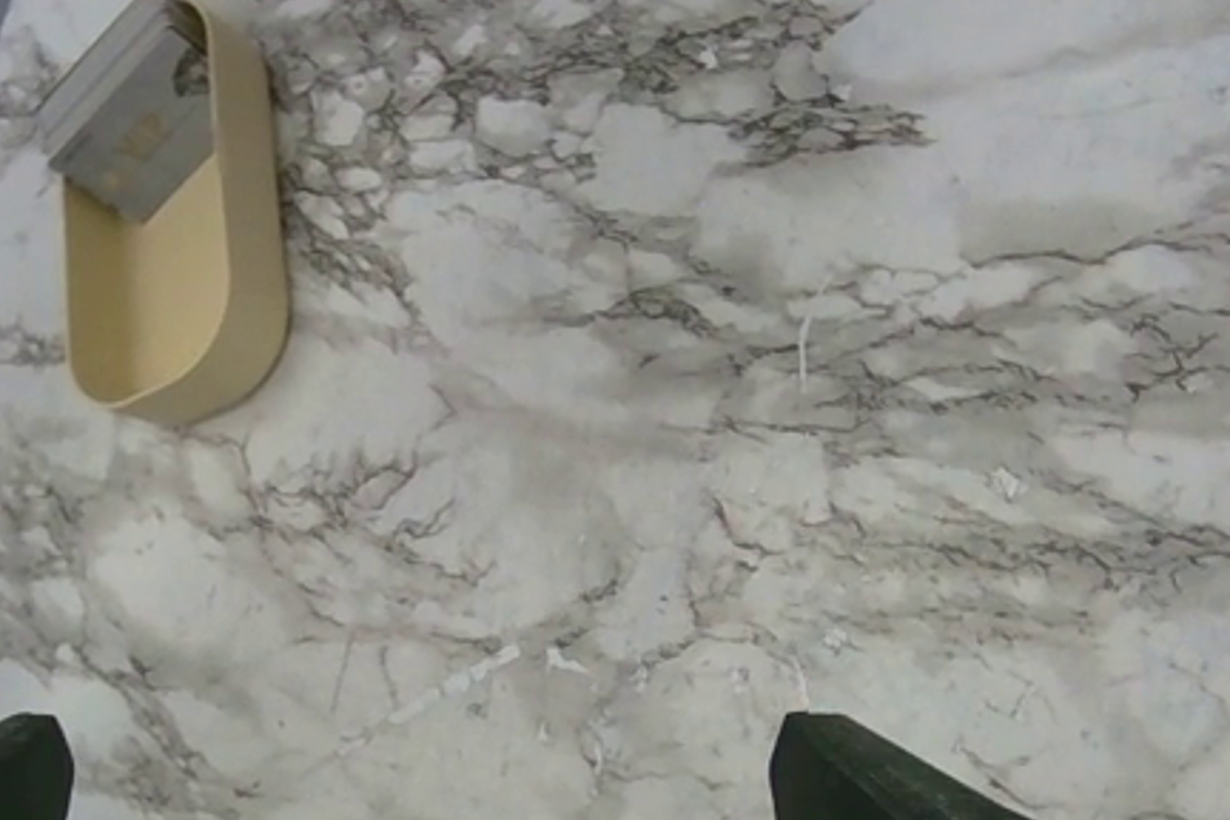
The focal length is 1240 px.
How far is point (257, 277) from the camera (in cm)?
52.1
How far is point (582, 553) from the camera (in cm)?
44.2
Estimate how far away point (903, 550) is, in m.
0.380
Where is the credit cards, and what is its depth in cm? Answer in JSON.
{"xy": [135, 101], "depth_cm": 54.5}
